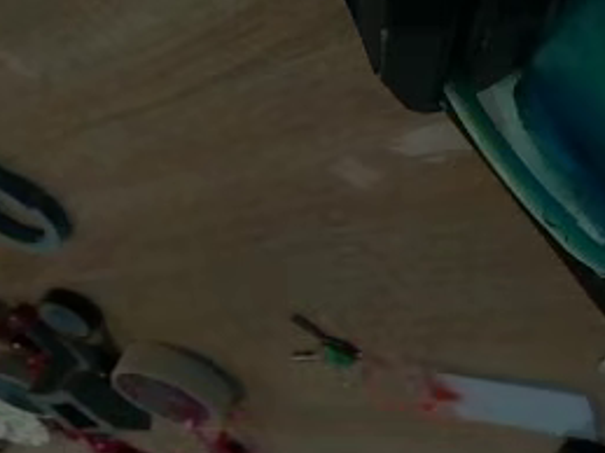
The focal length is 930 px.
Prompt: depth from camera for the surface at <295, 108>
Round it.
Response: I'd say 0.38 metres.

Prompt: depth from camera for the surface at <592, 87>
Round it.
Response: I'd say 0.10 metres.

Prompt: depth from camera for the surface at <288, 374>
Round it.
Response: I'd say 0.62 metres.

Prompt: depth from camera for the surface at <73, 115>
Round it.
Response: I'd say 0.45 metres.

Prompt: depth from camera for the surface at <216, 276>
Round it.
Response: I'd say 0.54 metres.

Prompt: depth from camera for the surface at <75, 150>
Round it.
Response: I'd say 0.48 metres.

